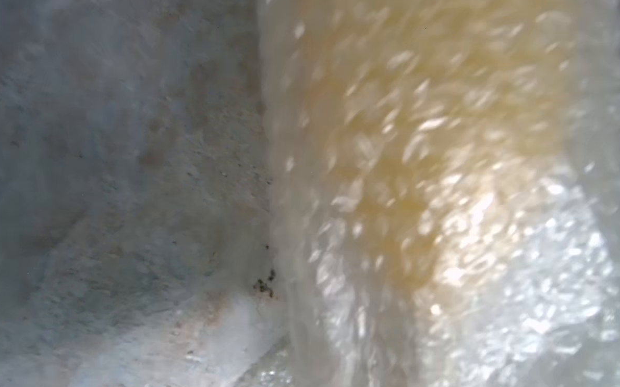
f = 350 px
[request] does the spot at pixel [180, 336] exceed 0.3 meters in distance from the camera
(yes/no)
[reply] No
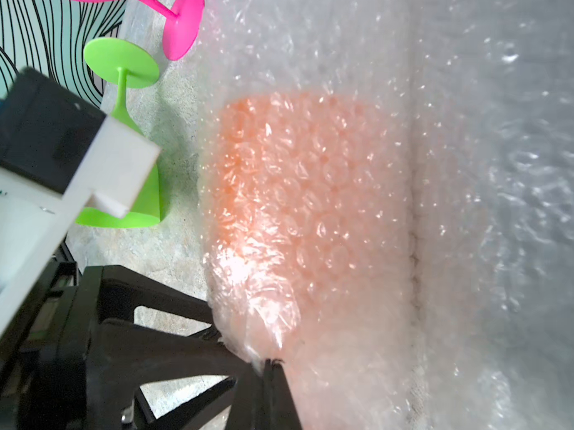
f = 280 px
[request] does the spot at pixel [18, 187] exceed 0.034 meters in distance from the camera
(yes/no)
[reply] Yes
